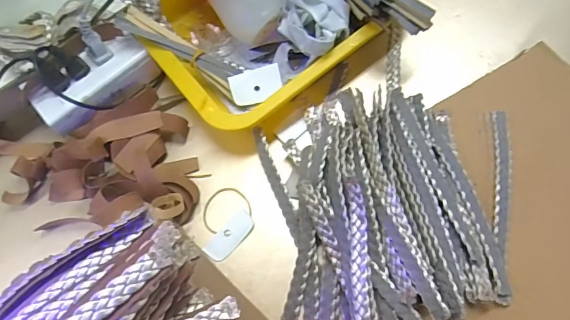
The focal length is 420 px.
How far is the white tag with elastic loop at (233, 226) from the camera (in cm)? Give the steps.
Edge pixels: (224, 187), (224, 260)
Actual size: about 6.7 cm
Apparent size = 260 - 187 = 73 px
Distance = focal length * actual size / apparent size = 420 * 6.7 / 73 = 38.5 cm
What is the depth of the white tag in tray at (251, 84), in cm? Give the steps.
Edge pixels: (230, 92), (281, 79)
Actual size: about 5.4 cm
Apparent size = sqrt((281 - 230)^2 + (92 - 79)^2) = 53 px
Distance = focal length * actual size / apparent size = 420 * 5.4 / 53 = 42.8 cm
